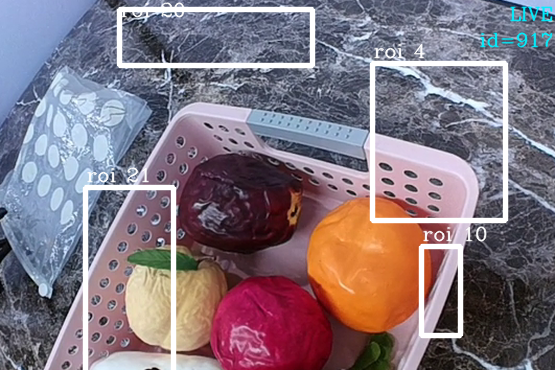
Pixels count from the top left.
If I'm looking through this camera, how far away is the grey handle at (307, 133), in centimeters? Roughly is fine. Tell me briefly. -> Approximately 20 centimeters.
